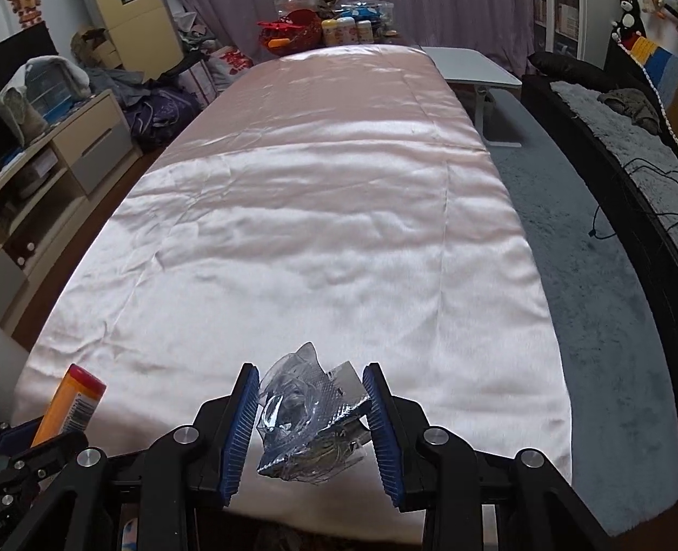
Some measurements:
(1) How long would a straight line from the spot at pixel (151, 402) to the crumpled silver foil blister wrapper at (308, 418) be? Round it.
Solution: 18 cm.
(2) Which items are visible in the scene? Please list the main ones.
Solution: Gripper, crumpled clear packaging, orange tube, satin-covered surface, white table, rug, shelves, curtains, basket.
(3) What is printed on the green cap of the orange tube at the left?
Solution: The cap is red, not green.
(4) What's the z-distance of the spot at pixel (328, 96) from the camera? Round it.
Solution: 55 cm.
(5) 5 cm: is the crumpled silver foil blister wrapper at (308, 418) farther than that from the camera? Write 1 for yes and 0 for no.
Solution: 1
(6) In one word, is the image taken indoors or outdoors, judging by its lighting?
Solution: Indoors
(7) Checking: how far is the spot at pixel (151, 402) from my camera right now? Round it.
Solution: 21 cm.
